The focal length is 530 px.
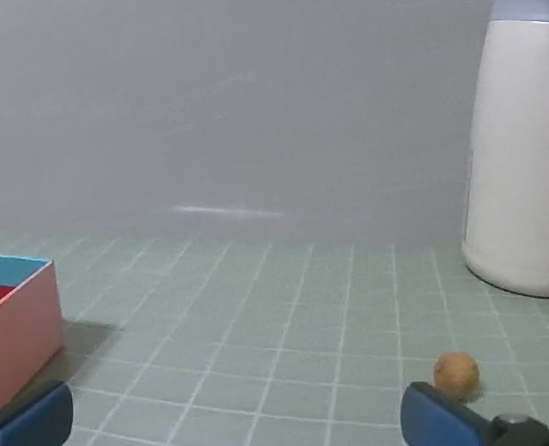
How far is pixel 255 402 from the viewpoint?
27.8 cm

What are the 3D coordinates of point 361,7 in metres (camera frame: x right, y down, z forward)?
(0.087, -0.211, 0.494)

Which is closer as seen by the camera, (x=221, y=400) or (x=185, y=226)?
(x=221, y=400)

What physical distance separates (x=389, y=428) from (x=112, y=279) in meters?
0.274

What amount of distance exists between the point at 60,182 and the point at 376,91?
1.243ft

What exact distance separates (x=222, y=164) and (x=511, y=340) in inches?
13.52

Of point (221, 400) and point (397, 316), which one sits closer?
point (221, 400)

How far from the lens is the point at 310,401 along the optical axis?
0.914 ft

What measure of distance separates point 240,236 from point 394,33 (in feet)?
0.872

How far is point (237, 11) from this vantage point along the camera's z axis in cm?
51.9

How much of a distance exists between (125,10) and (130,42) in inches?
1.46

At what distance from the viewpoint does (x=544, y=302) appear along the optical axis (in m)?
0.389

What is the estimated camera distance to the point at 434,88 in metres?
0.500

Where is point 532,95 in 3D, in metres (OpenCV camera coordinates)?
(0.192, -0.096, 0.359)

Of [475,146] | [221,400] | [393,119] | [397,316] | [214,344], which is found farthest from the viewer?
[393,119]

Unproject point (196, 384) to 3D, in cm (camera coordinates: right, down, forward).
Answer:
(-4.4, 9.2, 29.6)

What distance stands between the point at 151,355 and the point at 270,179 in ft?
0.902

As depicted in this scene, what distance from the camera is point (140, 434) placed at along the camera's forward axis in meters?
0.249

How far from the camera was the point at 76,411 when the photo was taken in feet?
0.869

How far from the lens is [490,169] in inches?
15.83

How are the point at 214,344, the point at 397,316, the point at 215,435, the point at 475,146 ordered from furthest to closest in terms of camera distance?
the point at 475,146
the point at 397,316
the point at 214,344
the point at 215,435

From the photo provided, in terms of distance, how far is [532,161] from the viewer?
371mm

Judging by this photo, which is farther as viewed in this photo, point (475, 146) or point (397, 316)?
point (475, 146)
